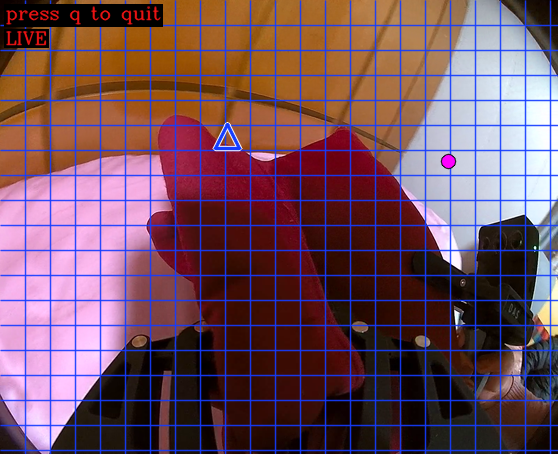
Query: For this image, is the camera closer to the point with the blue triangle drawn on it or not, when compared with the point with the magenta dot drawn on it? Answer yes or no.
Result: yes
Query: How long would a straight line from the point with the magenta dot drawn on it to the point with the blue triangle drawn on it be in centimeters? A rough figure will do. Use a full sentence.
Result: The actual distance between the point with the magenta dot drawn on it and the point with the blue triangle drawn on it is close to 115 centimetres.
